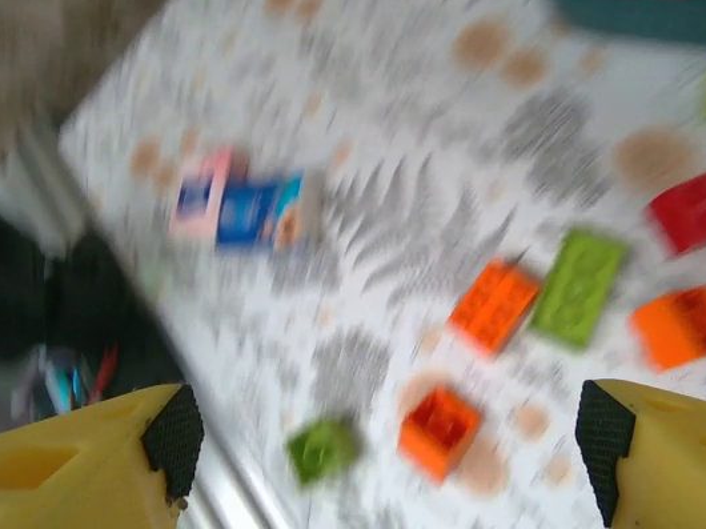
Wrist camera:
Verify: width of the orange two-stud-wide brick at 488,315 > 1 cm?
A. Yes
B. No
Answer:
A
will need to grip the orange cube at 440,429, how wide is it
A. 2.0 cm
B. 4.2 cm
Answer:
B
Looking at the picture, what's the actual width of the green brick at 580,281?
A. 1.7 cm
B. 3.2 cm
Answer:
B
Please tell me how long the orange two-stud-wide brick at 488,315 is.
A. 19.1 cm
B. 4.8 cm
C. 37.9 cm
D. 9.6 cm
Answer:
B
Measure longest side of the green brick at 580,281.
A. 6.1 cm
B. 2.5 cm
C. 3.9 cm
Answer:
A
